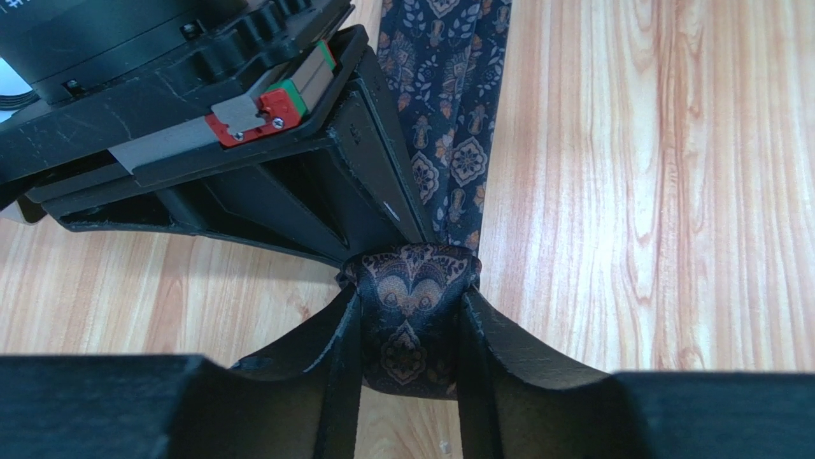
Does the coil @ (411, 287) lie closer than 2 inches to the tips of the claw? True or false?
true

